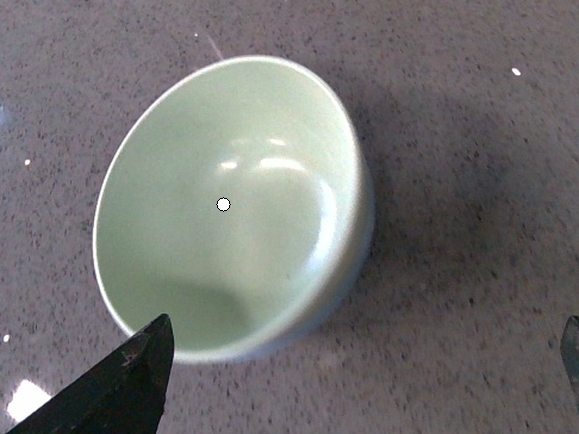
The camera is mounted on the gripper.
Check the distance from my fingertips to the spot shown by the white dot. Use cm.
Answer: About 18.9 cm straight-line.
